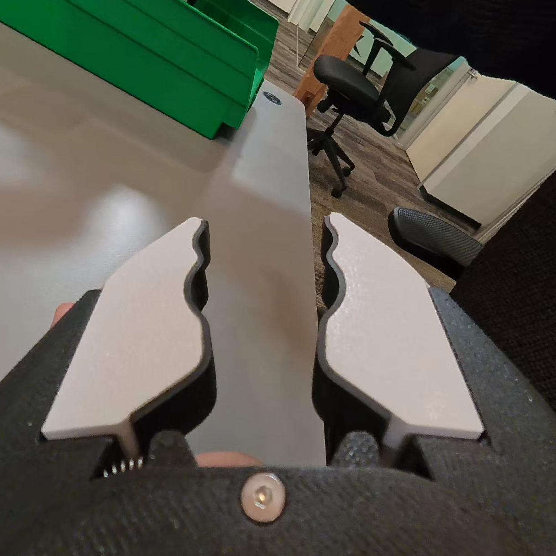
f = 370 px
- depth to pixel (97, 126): 28.8cm.
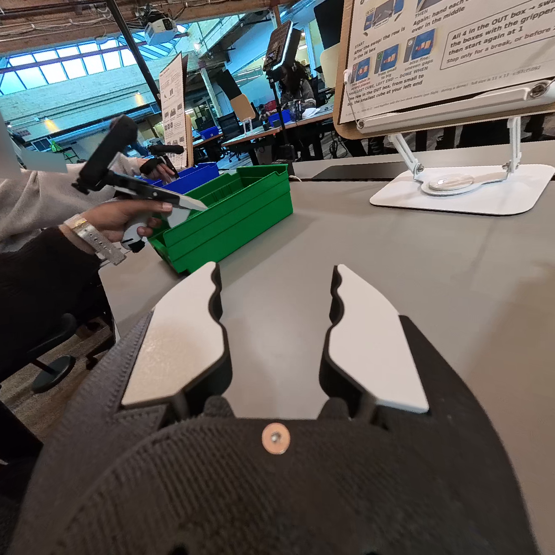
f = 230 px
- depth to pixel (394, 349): 7.6cm.
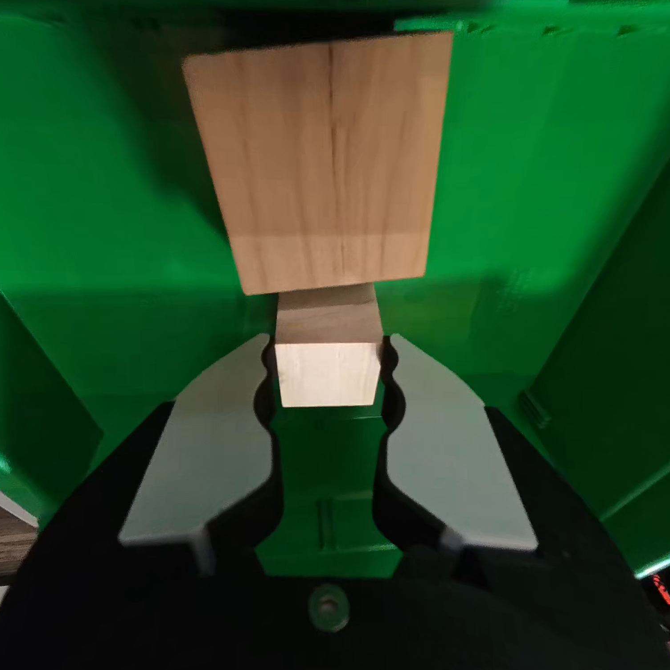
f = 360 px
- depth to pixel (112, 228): 13.5cm.
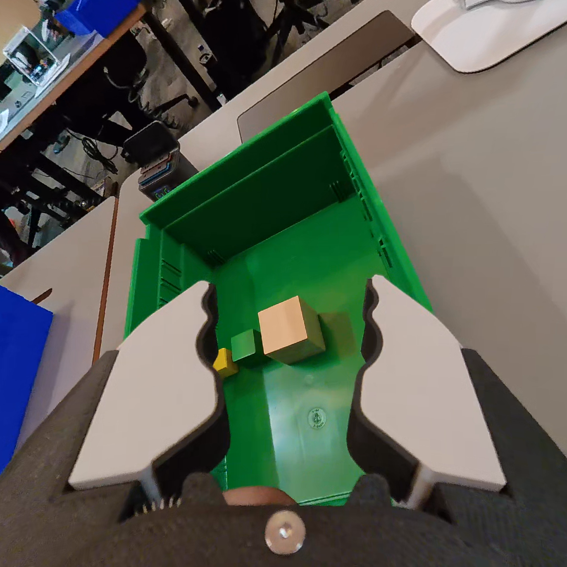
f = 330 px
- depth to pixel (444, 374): 7.9cm.
